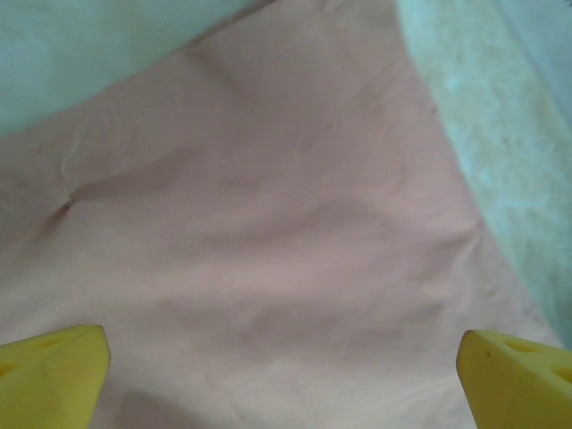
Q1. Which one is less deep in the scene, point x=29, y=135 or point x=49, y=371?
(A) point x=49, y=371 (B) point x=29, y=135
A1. A

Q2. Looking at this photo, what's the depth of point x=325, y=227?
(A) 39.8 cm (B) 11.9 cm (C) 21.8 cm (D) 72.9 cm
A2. C

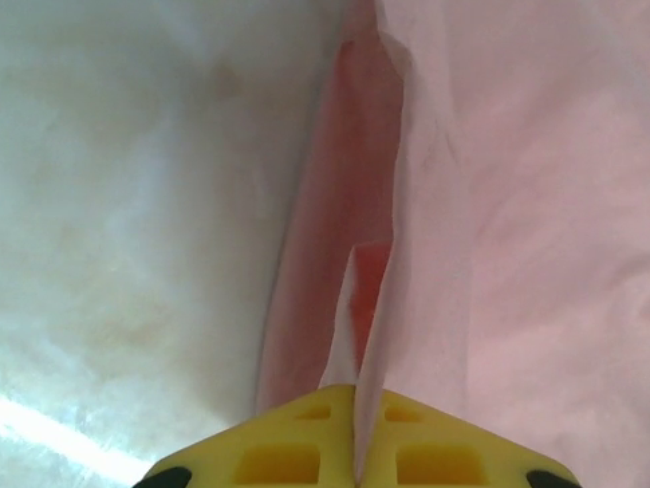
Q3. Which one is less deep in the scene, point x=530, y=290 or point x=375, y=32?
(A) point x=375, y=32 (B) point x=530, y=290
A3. A

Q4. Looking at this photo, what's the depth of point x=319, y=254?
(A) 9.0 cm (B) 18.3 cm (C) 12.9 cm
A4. B

